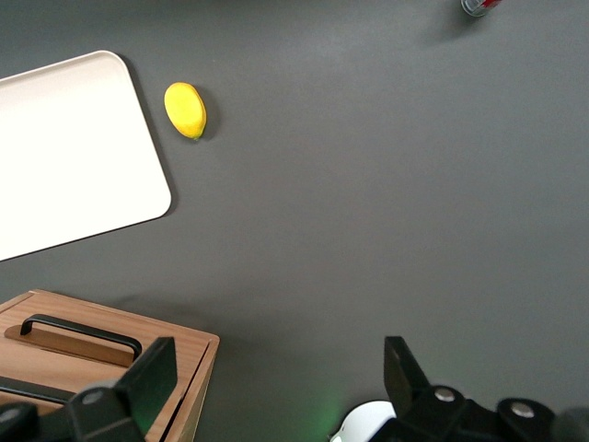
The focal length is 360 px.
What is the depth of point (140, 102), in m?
0.552
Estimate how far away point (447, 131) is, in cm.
58.1
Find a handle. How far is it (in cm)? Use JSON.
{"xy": [133, 344], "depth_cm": 51.9}
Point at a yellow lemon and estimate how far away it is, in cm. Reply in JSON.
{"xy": [182, 101], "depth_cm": 51.9}
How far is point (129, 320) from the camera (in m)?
0.602
